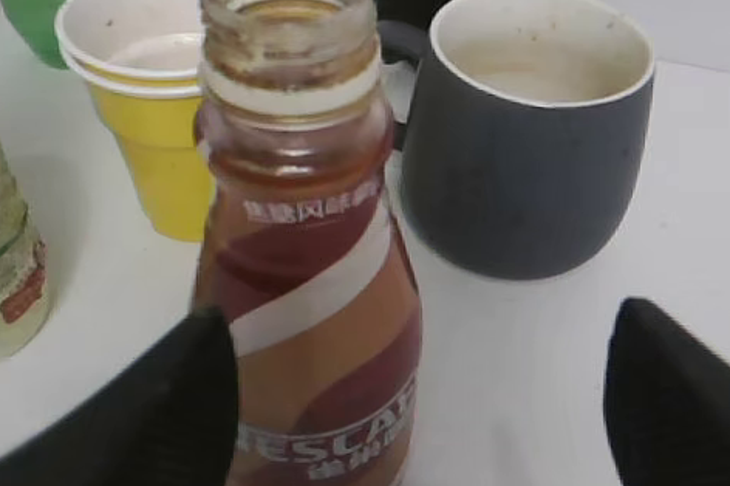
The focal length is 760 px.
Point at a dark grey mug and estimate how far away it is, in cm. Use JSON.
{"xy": [532, 102], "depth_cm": 23.0}
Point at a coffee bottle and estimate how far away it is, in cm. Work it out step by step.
Position in the image: (305, 270)
Edge pixels: (201, 257), (397, 228)
Size in the image = √((397 − 201)² + (257 − 228)²) = 198 px
True size ≈ 4.0 cm
Depth = focal length × true size ÷ size in the image = 760 × 4.0 ÷ 198 = 15.4 cm
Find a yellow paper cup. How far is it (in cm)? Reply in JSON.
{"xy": [130, 25], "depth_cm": 27.5}
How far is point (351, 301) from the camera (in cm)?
15.4
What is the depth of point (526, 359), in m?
0.26
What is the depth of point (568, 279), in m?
0.29
